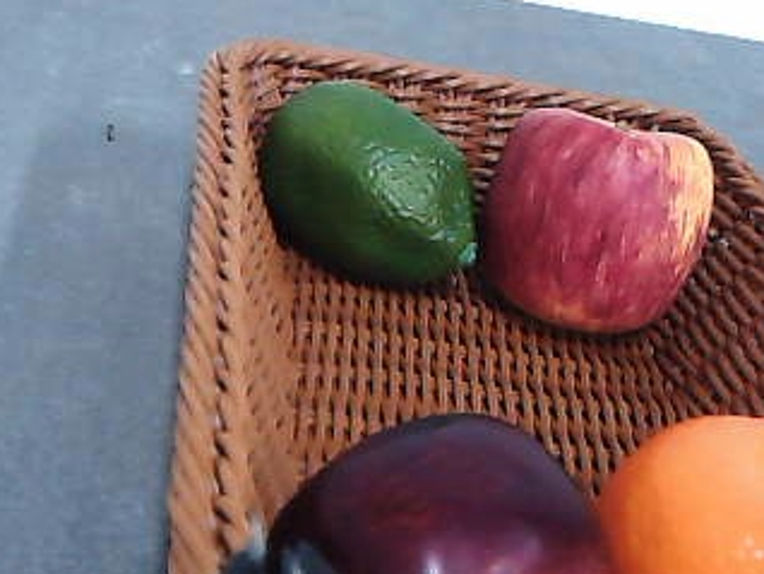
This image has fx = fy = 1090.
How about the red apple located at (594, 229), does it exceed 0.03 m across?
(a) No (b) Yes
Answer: b
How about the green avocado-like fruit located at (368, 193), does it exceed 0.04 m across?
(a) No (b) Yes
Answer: b
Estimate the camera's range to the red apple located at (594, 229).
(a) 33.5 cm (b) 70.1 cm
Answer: a
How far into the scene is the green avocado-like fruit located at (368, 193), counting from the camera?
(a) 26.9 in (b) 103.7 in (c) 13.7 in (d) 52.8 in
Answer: c
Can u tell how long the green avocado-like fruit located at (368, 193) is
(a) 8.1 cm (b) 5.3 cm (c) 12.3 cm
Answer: a
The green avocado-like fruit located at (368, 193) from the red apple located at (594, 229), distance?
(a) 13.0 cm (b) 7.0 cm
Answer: b
